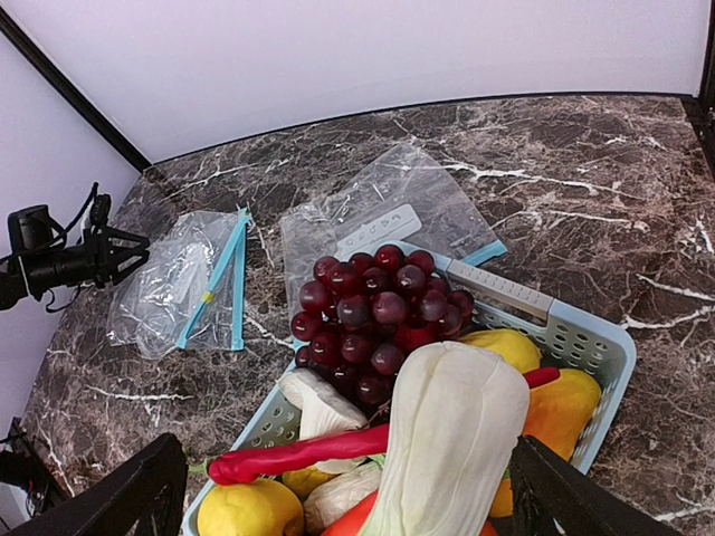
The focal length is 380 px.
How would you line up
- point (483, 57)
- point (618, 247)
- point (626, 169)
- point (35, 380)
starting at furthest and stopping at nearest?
1. point (35, 380)
2. point (483, 57)
3. point (626, 169)
4. point (618, 247)

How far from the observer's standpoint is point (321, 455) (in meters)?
0.21

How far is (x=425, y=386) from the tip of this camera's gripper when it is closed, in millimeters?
59

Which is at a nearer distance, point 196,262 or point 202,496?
point 202,496

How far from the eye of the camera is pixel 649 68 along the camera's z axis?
34.9 cm

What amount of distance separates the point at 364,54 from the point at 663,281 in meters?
0.47

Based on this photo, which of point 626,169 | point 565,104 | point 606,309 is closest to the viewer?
point 606,309

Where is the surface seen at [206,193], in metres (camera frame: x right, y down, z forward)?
(-0.250, -0.134, 0.641)

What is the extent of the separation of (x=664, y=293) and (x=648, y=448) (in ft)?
0.44

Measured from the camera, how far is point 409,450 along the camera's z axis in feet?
0.48

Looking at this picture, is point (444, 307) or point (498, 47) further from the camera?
point (498, 47)

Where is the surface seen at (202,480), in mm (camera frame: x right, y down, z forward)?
(-154, 226, 346)

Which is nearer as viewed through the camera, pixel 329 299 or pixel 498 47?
pixel 329 299

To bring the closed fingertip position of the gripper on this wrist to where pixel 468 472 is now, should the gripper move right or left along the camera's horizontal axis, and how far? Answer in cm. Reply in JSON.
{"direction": "right", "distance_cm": 4.8}

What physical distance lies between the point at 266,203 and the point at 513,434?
47.5cm

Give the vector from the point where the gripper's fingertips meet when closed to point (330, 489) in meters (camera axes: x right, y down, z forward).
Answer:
(-0.013, 0.108, 0.153)

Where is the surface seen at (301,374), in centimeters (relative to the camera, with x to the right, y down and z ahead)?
(-2.9, 6.6, 23.3)

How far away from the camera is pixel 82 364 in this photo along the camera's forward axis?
556 millimetres

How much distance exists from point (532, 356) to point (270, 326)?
0.908 feet

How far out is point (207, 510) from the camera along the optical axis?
22.1 centimetres

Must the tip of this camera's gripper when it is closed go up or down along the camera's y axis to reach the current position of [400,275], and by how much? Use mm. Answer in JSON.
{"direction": "up", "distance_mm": 48}

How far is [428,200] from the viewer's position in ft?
1.30

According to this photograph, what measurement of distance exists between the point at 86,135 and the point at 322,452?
952mm

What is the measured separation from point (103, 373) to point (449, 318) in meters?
0.55

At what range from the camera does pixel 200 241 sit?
1.677 feet

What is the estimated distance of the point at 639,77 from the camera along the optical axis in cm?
36.7

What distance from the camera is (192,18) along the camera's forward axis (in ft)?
1.63
